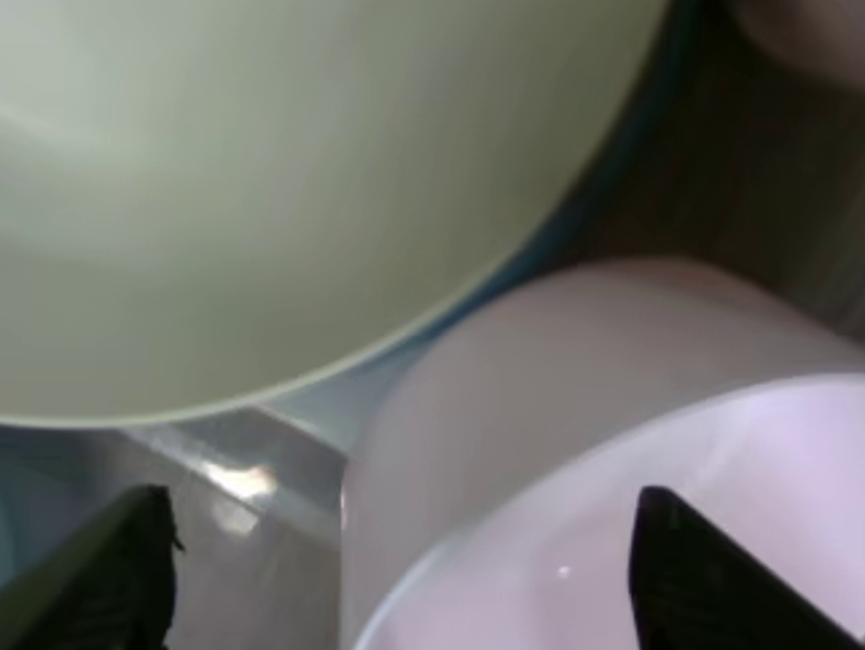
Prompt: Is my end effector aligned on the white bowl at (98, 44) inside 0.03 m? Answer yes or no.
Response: no

